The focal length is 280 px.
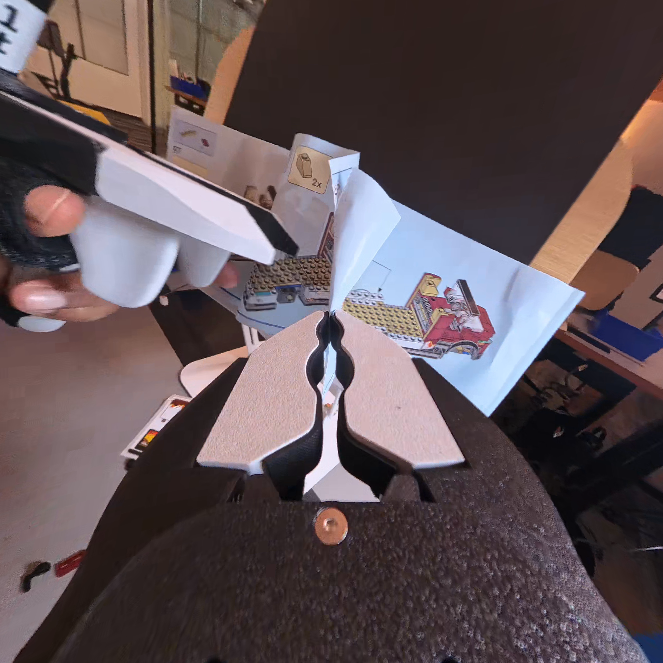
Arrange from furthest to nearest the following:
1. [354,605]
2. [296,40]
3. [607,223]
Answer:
1. [296,40]
2. [607,223]
3. [354,605]

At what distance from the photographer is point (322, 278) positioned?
0.188 m

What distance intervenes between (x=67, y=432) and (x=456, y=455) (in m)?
0.361

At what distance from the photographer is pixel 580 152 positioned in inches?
5.76

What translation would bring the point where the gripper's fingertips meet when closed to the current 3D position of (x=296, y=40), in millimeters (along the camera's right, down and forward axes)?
(-29, -231, 84)

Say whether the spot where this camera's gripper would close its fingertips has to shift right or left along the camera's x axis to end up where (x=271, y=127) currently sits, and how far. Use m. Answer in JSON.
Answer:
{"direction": "left", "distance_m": 0.052}

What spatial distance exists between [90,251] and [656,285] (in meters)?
3.369

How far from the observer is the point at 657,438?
1183mm

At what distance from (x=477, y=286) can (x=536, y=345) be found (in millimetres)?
54

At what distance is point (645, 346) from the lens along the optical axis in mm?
1093

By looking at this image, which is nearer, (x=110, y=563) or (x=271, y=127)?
(x=110, y=563)

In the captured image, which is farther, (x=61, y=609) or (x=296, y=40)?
(x=296, y=40)

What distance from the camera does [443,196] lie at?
18.0 cm

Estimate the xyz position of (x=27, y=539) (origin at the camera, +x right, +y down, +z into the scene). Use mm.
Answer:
(-227, 155, 208)

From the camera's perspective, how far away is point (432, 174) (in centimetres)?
18.4

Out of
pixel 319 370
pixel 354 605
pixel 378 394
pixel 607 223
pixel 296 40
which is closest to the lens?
pixel 354 605

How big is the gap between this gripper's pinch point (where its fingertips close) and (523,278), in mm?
116

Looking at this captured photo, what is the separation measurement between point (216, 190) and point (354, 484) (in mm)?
323

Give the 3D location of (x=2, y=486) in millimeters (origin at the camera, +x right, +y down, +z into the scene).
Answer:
(-268, 126, 227)

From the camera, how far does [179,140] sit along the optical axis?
10.62 inches

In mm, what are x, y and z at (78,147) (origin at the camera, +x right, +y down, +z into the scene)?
(-73, -53, 80)

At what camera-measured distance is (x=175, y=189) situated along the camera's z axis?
0.291ft

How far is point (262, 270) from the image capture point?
20.1cm

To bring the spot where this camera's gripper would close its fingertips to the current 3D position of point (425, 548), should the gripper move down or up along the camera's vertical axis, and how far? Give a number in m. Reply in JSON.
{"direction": "down", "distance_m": 0.045}

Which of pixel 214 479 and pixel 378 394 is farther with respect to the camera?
pixel 378 394

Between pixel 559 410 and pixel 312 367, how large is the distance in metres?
1.826

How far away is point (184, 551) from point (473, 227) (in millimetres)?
196
